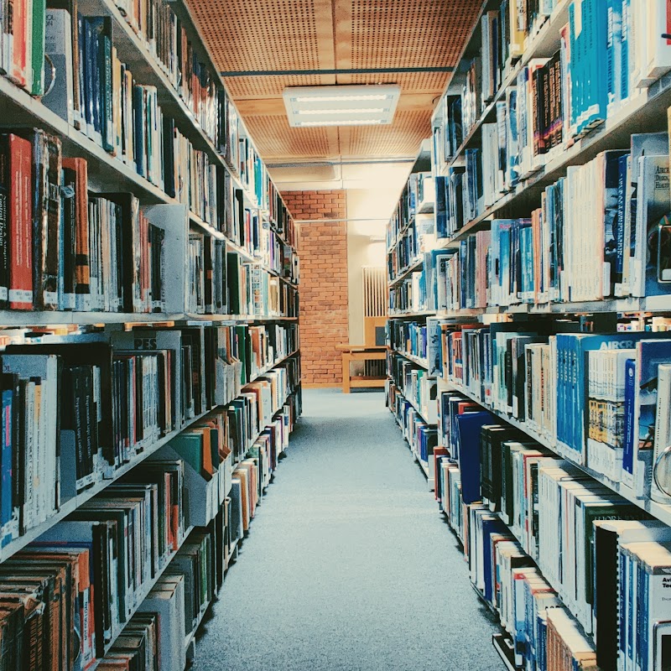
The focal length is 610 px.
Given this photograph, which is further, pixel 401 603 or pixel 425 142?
pixel 425 142

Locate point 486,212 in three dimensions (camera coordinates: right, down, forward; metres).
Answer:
(0.60, -0.48, 2.41)

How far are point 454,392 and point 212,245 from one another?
1628mm

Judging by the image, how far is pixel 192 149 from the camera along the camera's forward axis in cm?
251

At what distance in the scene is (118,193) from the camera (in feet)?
5.27

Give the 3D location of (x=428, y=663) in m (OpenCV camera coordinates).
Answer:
(0.31, 1.11, 2.07)

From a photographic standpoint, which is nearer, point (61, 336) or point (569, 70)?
point (569, 70)

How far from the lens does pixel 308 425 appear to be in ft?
22.5

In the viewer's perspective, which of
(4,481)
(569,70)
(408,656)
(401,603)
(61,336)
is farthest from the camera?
(401,603)

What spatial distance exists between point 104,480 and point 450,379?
220 centimetres

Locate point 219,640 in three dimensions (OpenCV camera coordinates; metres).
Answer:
(-0.43, 1.12, 2.26)

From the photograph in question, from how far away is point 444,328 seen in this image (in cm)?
363

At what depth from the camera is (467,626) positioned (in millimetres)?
2332

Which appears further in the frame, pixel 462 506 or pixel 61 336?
pixel 462 506

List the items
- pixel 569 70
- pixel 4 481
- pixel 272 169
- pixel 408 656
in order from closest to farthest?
1. pixel 4 481
2. pixel 569 70
3. pixel 408 656
4. pixel 272 169

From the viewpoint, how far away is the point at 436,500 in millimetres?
3803

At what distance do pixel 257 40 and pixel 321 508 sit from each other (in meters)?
3.37

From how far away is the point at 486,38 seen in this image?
239cm

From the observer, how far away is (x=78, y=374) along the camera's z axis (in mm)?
1286

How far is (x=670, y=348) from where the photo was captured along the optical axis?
1.11 meters

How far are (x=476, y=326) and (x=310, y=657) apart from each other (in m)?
1.70

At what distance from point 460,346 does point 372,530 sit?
3.82ft

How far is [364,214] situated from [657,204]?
9165 mm
